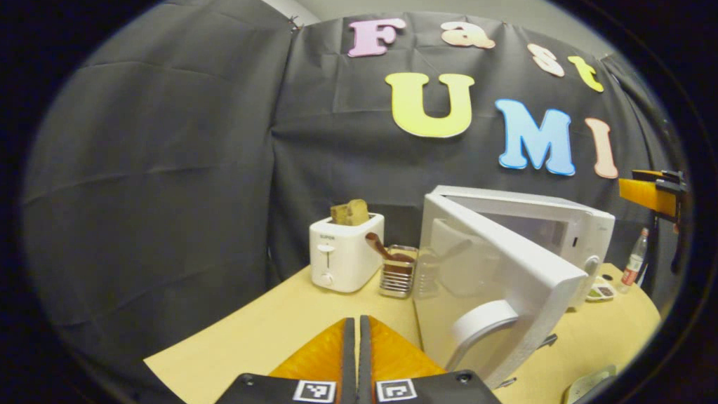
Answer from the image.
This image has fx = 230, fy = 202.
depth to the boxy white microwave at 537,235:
0.337 m
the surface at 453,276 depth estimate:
0.220 m
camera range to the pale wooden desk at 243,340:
0.289 m
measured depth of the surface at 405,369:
0.065 m
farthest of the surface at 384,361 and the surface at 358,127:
The surface at 358,127
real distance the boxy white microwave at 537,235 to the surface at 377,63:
0.935 m
